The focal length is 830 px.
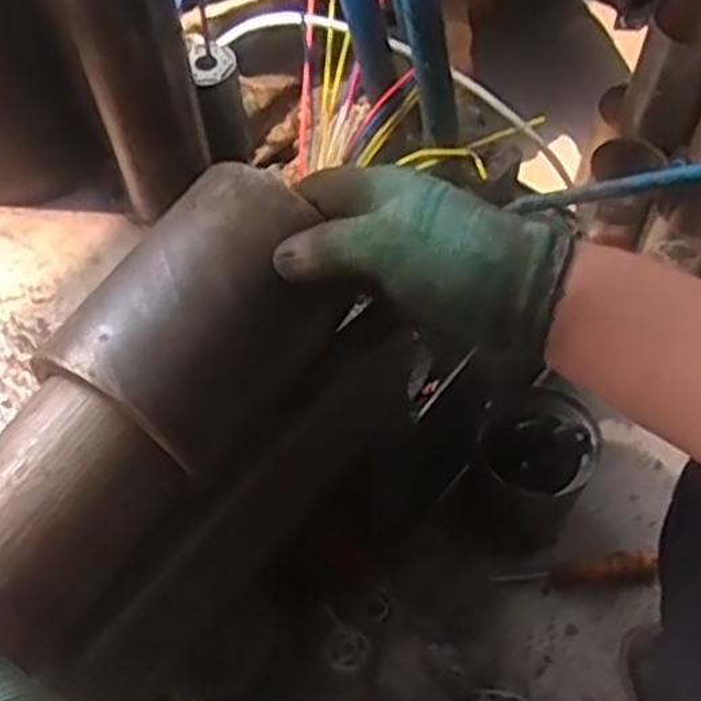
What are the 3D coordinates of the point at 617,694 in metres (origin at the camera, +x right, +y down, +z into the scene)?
(0.277, 0.355, 0.812)

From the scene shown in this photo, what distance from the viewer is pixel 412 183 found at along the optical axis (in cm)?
41.9

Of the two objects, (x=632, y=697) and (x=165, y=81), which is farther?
(x=632, y=697)

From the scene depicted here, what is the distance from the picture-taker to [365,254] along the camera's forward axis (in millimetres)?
405

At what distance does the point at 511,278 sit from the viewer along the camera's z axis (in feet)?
1.299

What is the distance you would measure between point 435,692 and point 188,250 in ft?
1.754

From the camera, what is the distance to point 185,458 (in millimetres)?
418

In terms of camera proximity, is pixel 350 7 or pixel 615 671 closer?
pixel 350 7

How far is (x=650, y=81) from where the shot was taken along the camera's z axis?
1.022 metres

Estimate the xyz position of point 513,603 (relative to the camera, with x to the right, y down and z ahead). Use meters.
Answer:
(0.178, 0.275, 0.872)

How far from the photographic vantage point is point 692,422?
0.402 m

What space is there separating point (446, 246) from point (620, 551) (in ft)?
2.020

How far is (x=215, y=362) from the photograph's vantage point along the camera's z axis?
43.0cm

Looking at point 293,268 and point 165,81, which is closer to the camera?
point 293,268

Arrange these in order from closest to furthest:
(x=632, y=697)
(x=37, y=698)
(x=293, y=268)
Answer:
1. (x=37, y=698)
2. (x=293, y=268)
3. (x=632, y=697)

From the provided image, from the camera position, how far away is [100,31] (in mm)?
488

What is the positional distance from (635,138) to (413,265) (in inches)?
30.83

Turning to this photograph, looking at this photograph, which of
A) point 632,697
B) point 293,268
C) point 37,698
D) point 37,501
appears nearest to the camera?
point 37,698

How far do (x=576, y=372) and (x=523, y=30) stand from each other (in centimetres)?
106.2

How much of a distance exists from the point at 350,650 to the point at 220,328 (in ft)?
1.774

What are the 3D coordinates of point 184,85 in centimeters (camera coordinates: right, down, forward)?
(-9.9, -15.3, 53.6)

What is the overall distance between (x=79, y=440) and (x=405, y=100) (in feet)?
1.310

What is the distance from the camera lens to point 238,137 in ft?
1.990
